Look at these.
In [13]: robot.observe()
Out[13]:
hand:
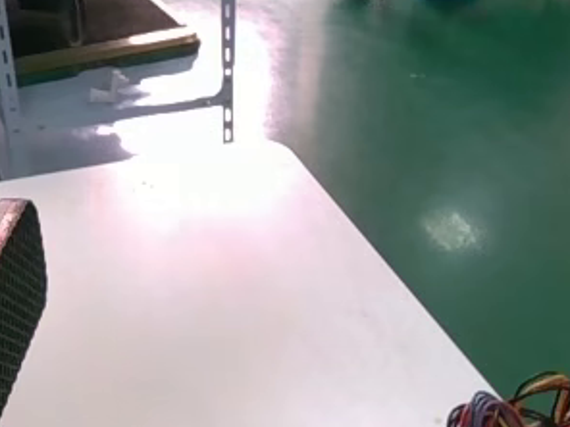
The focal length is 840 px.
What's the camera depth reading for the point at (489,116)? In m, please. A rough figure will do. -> 2.6
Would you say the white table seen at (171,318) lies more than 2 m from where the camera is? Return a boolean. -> false
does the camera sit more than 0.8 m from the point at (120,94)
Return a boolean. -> true
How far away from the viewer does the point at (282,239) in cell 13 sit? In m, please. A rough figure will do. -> 1.0
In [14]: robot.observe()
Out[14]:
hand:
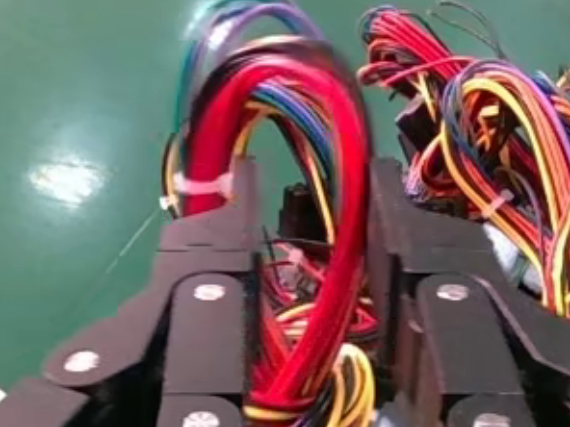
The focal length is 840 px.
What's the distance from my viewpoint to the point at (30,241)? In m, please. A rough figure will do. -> 1.5
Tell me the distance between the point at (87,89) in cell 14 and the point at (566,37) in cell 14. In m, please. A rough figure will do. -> 1.5
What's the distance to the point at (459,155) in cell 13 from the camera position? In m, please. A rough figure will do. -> 2.4
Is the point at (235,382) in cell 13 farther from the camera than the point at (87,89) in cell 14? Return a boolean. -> false
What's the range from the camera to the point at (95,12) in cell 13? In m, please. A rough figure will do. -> 2.1
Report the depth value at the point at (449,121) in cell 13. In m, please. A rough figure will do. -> 2.6
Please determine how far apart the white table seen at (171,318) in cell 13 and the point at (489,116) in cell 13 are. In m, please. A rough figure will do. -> 1.9
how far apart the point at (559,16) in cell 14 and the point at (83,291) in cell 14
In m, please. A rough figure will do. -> 1.9
